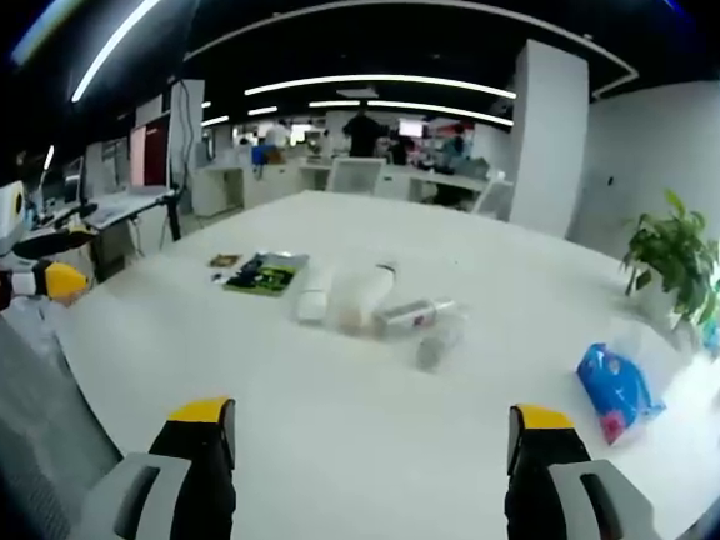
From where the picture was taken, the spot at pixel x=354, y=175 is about 1.9 m away.
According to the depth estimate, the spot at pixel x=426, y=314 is 0.3 m from the camera.
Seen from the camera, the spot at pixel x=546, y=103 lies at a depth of 1.8 m.
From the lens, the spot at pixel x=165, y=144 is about 0.5 m away.
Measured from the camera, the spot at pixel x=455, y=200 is 3.4 m away.
